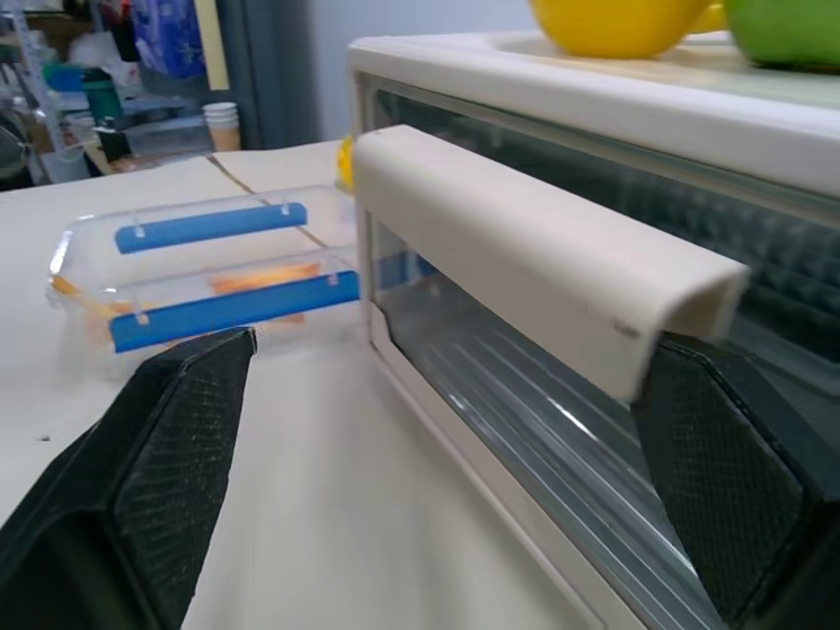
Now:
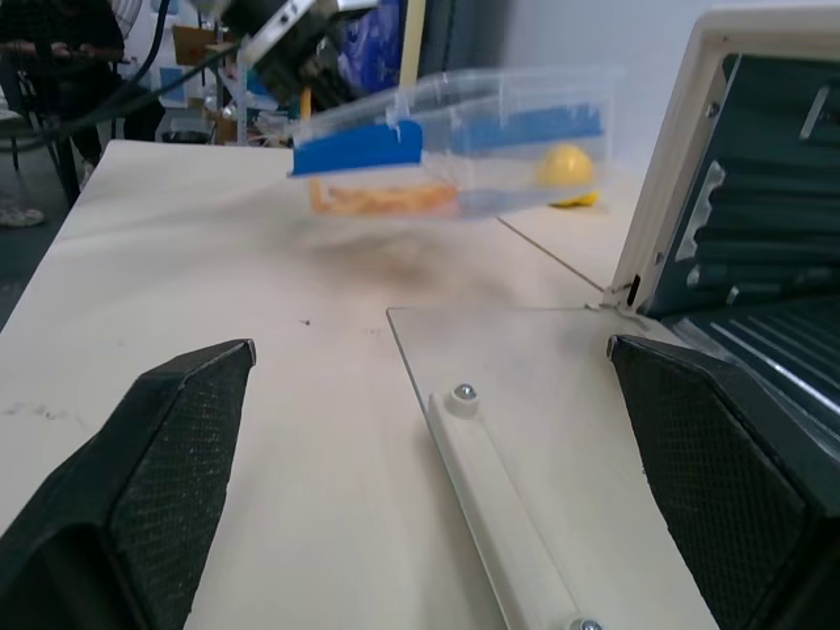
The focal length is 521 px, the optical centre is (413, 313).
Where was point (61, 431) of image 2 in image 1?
out of view
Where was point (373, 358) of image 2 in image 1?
hidden
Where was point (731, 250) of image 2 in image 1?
hidden
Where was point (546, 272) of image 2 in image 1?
hidden
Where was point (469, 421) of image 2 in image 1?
hidden
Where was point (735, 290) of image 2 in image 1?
hidden
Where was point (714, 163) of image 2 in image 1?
hidden
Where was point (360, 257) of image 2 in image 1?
hidden
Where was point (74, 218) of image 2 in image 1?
out of view
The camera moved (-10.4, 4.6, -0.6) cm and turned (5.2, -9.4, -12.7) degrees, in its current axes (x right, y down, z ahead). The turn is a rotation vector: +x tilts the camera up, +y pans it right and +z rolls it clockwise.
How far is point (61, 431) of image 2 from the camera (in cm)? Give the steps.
Same point in image 1: out of view, so can't triangulate
Depth ≈ 20.9 cm
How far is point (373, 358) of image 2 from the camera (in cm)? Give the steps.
Same point in image 1: hidden, so can't triangulate
Depth ≈ 27.8 cm
